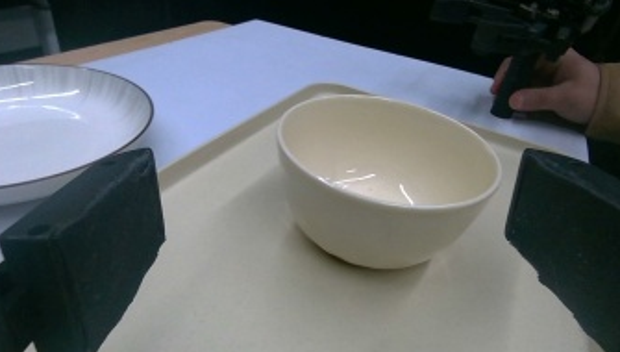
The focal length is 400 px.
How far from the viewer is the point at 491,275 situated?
231 millimetres

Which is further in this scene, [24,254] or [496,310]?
[496,310]

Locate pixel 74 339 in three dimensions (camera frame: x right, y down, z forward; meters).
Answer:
(-0.038, 0.027, 0.063)

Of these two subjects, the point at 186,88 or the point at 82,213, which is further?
the point at 186,88

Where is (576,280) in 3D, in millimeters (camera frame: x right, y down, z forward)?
(51, 20, 76)

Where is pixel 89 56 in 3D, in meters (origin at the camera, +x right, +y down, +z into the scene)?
(-0.277, -0.150, 0.503)

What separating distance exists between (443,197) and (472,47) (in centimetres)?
17.0

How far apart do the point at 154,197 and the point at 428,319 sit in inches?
6.29

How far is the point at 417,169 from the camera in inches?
10.71

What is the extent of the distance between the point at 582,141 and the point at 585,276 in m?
0.428

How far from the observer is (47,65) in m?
0.330

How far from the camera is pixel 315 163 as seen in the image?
26.8cm

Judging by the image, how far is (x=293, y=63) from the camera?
51.5cm

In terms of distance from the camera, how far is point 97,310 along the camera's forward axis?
67 mm

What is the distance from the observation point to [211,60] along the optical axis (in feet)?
1.610

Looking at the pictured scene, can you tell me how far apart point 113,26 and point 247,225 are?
2490 mm

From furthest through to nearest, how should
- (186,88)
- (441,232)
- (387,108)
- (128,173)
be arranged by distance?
(186,88)
(387,108)
(441,232)
(128,173)

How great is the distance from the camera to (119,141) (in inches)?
11.46

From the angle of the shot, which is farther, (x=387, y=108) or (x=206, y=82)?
(x=206, y=82)

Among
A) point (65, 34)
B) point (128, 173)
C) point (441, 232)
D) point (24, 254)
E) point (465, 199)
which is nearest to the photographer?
point (24, 254)

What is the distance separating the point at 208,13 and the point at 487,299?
1315mm

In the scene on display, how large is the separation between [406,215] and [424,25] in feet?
2.451

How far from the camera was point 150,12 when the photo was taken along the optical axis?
245.8 centimetres
